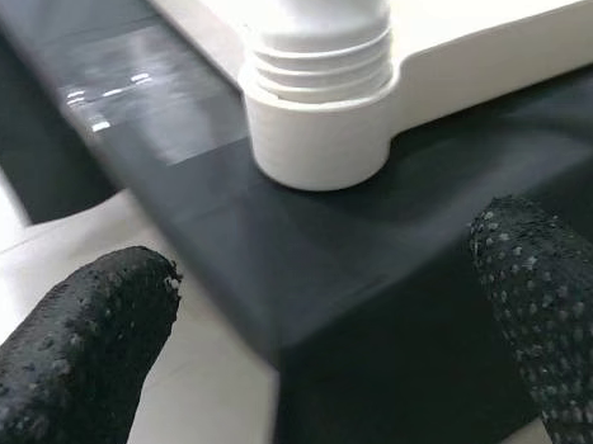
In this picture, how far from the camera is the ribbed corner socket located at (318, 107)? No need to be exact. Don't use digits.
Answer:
Sixteen centimetres.
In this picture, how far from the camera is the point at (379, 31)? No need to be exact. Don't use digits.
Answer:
Fifteen centimetres.
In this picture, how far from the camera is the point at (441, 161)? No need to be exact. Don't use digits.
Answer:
Nineteen centimetres.
